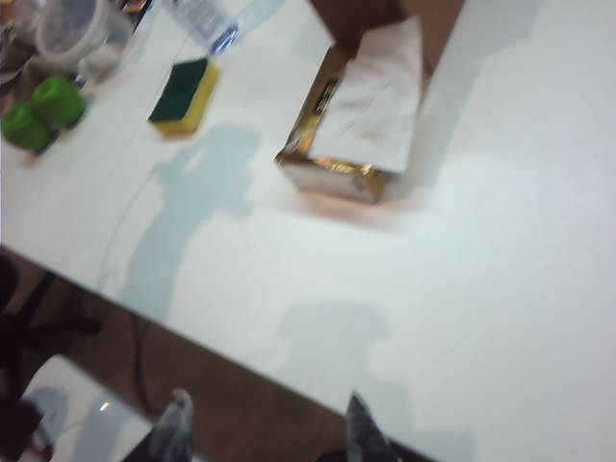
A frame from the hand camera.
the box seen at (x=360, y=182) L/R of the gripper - Right
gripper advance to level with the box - 28.3 cm
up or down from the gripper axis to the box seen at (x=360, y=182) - Down
